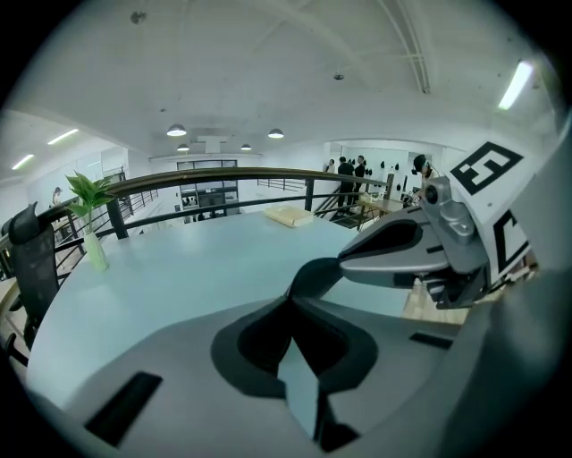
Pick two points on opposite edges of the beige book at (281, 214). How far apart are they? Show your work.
Actual size ≈ 24.5 cm
Edges: (264, 210), (310, 221)
Size in pixels = √((310 − 264)² + (221 − 210)²) = 47 px
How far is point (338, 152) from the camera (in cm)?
462.3
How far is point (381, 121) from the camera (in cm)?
237.1
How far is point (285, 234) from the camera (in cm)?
51.9
